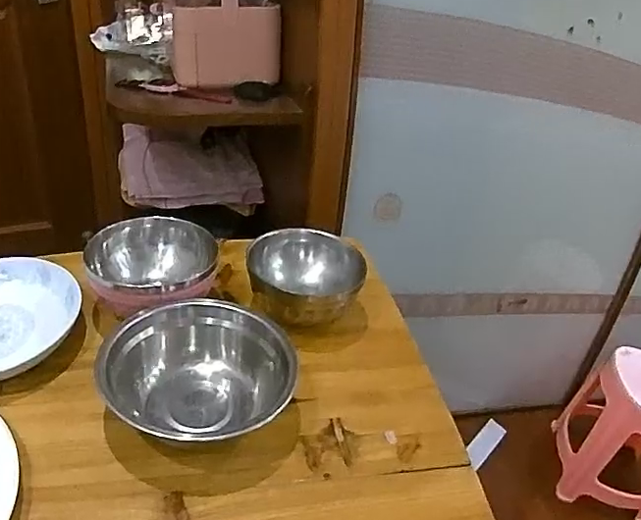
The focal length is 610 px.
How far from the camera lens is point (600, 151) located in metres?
1.087

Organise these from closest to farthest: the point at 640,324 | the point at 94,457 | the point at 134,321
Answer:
the point at 94,457, the point at 134,321, the point at 640,324

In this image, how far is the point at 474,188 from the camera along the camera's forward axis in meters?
1.064

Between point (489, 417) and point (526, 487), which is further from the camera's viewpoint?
point (489, 417)

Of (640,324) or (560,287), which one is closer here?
(560,287)

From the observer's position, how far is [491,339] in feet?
4.285

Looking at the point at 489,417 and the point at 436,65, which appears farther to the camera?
the point at 489,417

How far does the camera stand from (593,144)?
107.2cm

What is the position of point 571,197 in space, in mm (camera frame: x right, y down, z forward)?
(507, -150, 1132)

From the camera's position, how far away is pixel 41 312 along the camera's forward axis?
52.6cm

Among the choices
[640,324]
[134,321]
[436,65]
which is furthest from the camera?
[640,324]

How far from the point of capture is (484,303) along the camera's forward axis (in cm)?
123.6

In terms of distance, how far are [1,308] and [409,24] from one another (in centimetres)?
69.5

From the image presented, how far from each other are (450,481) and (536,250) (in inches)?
33.39

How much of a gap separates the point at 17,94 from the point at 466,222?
107.3cm

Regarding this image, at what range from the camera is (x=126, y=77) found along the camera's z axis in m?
1.051

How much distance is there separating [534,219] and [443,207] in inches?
8.44

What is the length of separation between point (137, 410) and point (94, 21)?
3.796ft

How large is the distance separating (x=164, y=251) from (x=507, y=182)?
2.387ft

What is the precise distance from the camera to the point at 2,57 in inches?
49.81

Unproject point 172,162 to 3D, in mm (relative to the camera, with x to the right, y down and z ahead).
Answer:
(-300, -213, 1241)

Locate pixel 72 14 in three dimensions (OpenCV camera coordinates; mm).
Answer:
(-527, -618, 1267)

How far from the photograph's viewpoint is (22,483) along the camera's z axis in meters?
0.374
